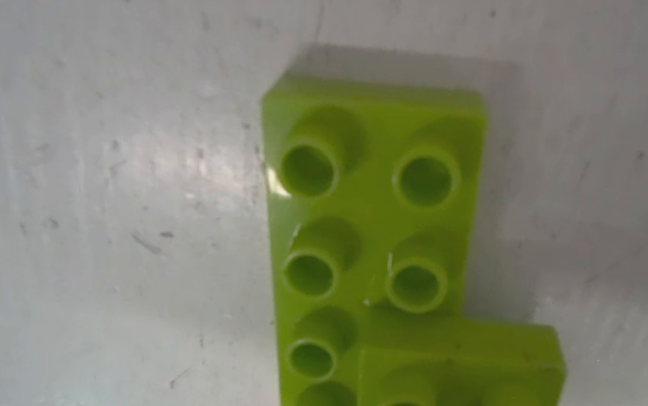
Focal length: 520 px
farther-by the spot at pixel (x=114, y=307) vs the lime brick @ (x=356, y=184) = 2 centimetres.
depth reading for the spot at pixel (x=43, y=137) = 8 centimetres.
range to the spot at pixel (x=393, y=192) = 8 centimetres.
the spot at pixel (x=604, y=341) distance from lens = 9 centimetres.
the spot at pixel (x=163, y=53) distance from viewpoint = 8 centimetres.
